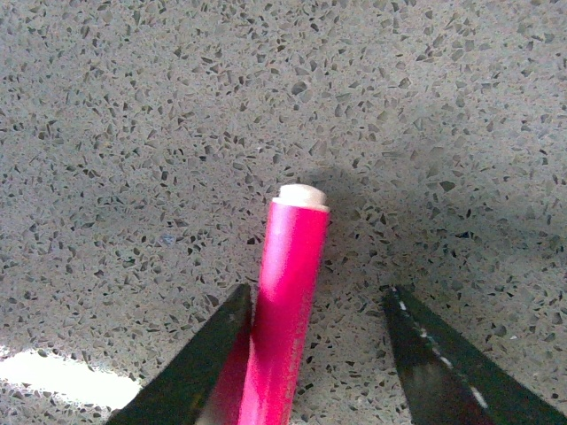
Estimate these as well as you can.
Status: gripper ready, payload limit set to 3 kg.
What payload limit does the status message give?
The payload limit is set to 3 kg.
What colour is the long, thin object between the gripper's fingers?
Bright pink with a whitish tip
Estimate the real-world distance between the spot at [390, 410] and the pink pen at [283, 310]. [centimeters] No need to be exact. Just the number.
5
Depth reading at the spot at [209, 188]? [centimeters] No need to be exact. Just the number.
11
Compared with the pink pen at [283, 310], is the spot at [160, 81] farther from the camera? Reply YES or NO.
YES
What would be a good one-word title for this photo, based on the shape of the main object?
Rod
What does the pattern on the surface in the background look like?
The surface is grey and covered in small, irregular light and dark speckles.
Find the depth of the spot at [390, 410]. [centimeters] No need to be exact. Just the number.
10
